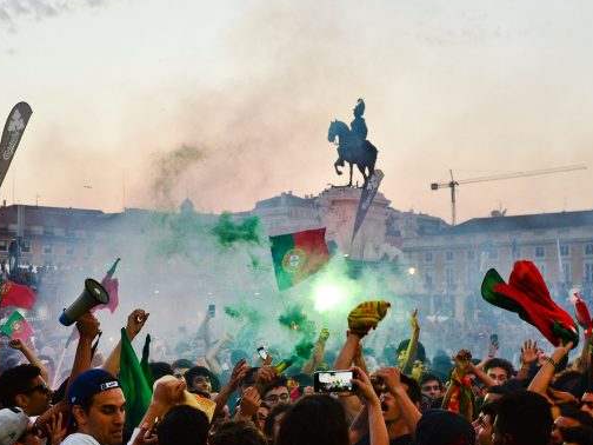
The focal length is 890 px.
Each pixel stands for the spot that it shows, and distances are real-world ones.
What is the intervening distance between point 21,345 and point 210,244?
20742 millimetres

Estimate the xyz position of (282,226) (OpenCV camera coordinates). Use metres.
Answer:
(-0.71, 0.23, 46.98)

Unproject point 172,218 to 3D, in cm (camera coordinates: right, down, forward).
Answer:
(-411, -12, 2967)

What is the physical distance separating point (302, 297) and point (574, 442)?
17518mm

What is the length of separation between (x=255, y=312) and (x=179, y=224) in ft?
33.8

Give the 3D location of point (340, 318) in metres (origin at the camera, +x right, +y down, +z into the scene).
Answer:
(1.10, 2.39, 22.08)

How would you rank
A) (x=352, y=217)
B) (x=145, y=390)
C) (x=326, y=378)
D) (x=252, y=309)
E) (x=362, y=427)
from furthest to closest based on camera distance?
(x=352, y=217) → (x=252, y=309) → (x=145, y=390) → (x=362, y=427) → (x=326, y=378)

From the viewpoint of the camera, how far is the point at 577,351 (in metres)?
26.2

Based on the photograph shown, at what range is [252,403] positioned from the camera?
522cm

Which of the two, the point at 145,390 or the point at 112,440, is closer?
the point at 112,440

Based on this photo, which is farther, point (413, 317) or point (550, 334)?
point (413, 317)

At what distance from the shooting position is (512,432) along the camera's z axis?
406 centimetres

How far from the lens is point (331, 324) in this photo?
2254cm

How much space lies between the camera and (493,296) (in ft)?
24.2

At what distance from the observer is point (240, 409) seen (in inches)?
207

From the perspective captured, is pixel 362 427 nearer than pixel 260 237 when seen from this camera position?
Yes

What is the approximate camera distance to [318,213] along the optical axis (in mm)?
38426

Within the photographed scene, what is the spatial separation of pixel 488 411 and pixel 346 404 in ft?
3.69

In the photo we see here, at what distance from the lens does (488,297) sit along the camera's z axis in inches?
290

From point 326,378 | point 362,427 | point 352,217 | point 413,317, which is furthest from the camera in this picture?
point 352,217

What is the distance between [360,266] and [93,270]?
3805 cm

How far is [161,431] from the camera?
393cm

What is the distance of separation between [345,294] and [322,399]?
17.5m
